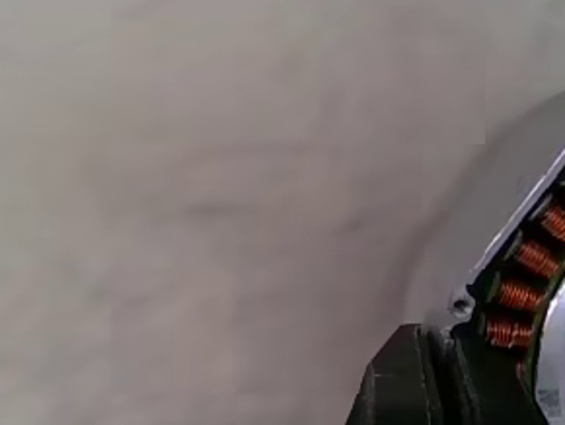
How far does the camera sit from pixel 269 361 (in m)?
0.14

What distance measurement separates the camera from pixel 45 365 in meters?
0.13

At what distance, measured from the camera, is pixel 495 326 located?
0.10 m

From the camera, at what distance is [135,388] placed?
136mm

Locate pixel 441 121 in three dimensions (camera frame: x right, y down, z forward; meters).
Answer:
(0.031, -0.017, 0.146)

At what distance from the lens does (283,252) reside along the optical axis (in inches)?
5.50

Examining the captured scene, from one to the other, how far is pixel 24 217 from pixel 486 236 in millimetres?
72

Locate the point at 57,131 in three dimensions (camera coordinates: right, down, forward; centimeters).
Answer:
(-3.5, -1.3, 12.5)

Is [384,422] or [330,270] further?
[330,270]

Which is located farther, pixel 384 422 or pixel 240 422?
pixel 240 422

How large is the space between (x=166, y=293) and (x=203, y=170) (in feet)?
0.07

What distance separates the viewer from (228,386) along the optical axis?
141mm

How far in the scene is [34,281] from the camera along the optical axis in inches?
5.04

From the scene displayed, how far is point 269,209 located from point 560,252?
5.6 centimetres

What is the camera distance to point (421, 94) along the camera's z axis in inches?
5.68

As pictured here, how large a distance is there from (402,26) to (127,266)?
0.07 meters

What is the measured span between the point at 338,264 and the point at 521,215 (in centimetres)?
5.2

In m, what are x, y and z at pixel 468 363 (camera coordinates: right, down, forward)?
(0.021, 0.017, 0.083)

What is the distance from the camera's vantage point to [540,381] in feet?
0.32

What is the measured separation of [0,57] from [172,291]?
0.151ft

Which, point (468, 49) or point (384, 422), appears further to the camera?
point (468, 49)
